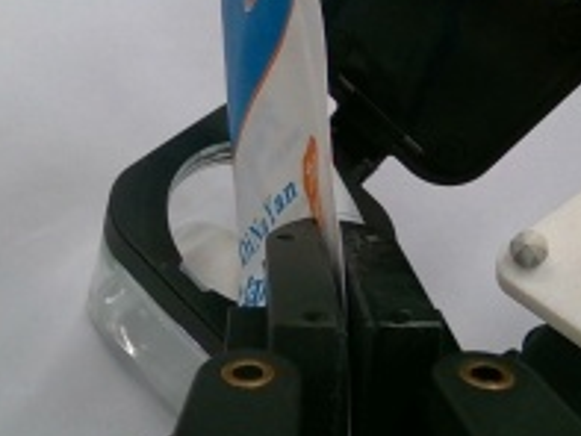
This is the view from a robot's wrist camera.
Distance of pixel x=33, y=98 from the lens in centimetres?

Roughly 27.9 cm.

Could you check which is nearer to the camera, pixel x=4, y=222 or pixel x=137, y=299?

Pixel x=137, y=299.

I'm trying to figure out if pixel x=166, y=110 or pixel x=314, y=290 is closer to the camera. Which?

Pixel x=314, y=290.

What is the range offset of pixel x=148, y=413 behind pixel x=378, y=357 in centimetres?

Roughly 14.8 cm.

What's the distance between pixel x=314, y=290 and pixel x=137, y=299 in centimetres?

Roughly 11.0 cm.

